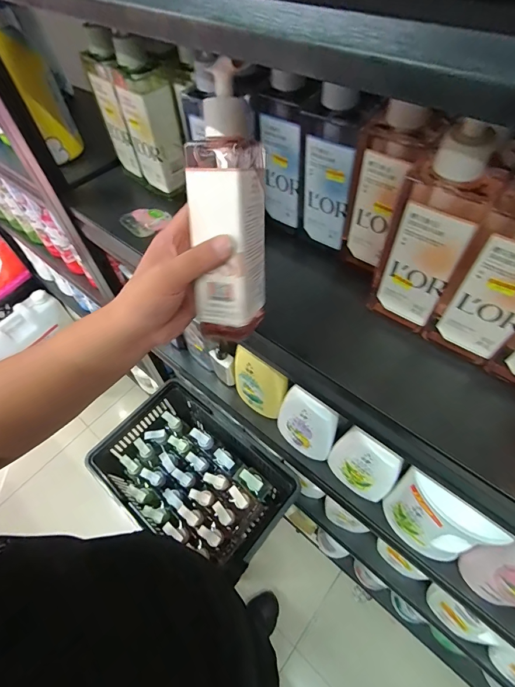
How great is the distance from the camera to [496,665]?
2.312ft

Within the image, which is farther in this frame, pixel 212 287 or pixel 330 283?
pixel 330 283

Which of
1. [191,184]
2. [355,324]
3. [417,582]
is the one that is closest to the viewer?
[191,184]

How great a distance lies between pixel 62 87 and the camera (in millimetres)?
785

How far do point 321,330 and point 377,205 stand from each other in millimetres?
156

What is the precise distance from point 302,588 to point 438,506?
43.64 inches

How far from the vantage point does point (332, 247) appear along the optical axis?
0.456m

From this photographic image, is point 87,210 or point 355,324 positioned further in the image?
point 87,210

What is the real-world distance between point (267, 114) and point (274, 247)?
157mm

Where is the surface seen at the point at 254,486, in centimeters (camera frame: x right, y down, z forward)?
(-0.6, 32.5, 79.3)

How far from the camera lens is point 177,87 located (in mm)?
441

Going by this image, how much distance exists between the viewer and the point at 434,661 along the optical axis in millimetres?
1290

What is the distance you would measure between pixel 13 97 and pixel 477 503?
0.798 metres

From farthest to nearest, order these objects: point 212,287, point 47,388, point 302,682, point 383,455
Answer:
point 302,682 > point 383,455 > point 47,388 > point 212,287

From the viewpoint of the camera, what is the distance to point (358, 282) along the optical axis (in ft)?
1.445

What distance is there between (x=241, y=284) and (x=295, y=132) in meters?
0.201

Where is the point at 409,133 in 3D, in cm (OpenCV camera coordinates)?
(13.7, -18.9, 31.4)

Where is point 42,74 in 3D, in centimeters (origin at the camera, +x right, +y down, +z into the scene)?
(-33.6, -42.0, 54.4)

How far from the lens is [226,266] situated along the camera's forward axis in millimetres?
303

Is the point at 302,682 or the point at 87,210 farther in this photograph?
the point at 302,682

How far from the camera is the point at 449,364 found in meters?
0.392

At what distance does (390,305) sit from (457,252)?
0.098 metres

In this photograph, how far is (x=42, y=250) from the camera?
3.495 ft
